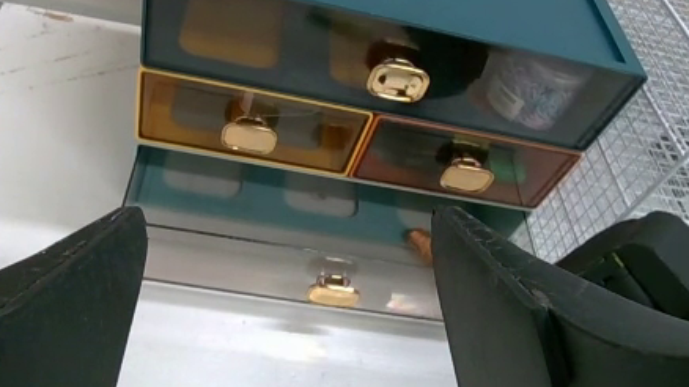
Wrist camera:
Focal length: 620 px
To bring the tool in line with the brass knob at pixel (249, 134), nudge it left.
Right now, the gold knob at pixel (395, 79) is 10in from the gripper tips.
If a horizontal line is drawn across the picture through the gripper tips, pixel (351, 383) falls below it.
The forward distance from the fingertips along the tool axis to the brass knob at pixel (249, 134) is 8in.
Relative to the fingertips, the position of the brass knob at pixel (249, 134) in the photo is higher.
